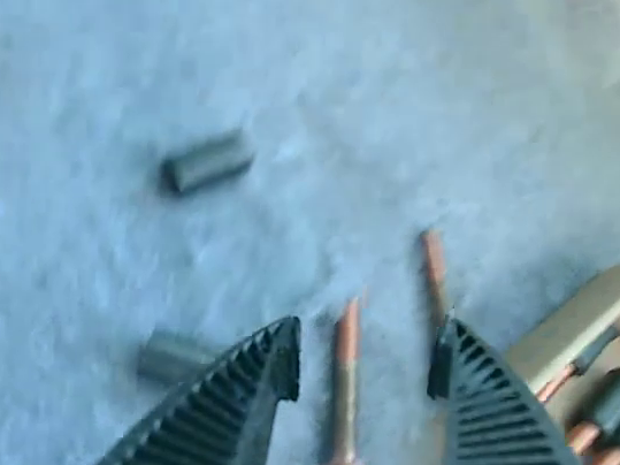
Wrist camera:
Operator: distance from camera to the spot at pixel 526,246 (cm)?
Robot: 28.7 centimeters
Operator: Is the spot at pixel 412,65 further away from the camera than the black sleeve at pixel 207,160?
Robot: Yes
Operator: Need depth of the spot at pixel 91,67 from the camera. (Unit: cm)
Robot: 22.5 centimeters
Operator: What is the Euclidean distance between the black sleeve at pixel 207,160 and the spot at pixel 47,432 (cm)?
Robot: 11.3 centimeters
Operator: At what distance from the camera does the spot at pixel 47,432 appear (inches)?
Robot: 6.9 inches
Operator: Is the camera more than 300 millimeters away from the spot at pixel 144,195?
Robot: No
